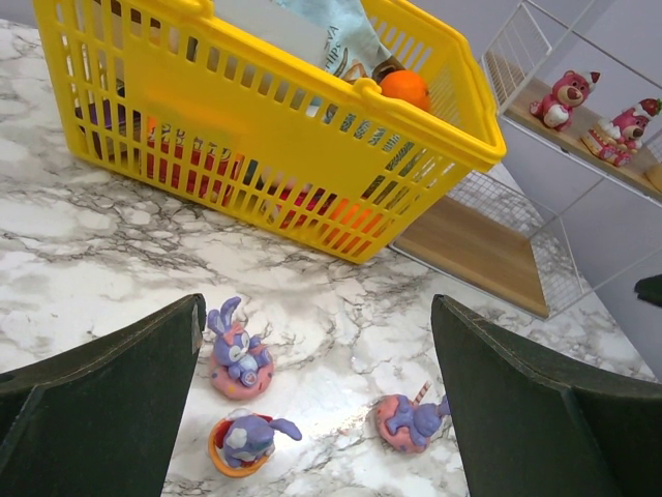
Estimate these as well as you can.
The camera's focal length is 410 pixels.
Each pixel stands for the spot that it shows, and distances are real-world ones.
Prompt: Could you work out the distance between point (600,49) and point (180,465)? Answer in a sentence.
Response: Between point (600,49) and point (180,465), the distance is 101.7 centimeters.

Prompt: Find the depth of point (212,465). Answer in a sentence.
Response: Looking through the camera, point (212,465) is about 33.8 centimeters away.

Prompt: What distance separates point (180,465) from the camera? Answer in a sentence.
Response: Point (180,465) appears at a camera distance of 32.8 centimeters.

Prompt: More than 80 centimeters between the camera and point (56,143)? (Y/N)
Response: N

